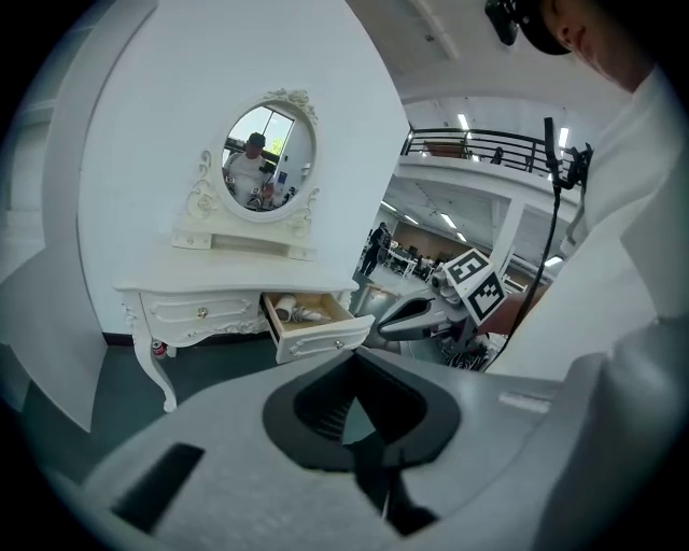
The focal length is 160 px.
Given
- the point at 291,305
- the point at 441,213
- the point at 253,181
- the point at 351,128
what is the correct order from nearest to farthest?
the point at 291,305
the point at 253,181
the point at 351,128
the point at 441,213

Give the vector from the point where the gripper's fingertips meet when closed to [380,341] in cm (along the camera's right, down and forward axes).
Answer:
(21.3, 41.5, 94.4)

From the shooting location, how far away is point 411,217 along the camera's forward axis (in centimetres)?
461.5

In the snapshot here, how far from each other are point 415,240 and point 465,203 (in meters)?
2.123

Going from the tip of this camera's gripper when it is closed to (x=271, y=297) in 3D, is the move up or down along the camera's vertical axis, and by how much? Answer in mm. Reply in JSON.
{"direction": "down", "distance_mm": 43}

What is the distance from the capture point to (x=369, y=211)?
4.088 ft

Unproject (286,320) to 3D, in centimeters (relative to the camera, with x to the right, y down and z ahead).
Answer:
(-23.5, 18.0, 59.0)

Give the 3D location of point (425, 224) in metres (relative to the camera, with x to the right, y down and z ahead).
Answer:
(2.434, -1.539, 4.725)

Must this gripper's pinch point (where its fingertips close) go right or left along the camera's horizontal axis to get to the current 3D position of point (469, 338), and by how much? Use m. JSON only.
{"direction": "right", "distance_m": 0.170}

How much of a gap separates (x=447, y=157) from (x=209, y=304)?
11.957 feet

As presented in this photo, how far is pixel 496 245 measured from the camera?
5.975ft

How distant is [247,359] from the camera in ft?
3.205

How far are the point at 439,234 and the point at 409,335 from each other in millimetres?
5453

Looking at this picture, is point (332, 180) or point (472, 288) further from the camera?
point (332, 180)

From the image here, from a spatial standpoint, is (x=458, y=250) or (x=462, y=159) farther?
(x=458, y=250)

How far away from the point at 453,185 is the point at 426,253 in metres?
2.745

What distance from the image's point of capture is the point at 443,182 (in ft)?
8.208

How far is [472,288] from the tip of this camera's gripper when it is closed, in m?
0.159

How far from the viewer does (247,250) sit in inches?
29.44

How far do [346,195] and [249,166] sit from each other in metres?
0.616

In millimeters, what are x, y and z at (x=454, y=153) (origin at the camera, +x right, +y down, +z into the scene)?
(2035, -2296, 2362)

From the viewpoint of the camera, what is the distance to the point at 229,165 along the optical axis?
579 millimetres

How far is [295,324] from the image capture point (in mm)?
612

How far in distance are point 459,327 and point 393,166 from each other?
137.1cm

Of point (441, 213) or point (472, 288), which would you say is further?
point (441, 213)

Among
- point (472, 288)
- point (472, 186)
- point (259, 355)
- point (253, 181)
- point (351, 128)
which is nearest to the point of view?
point (472, 288)

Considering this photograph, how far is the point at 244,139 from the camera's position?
22.09 inches
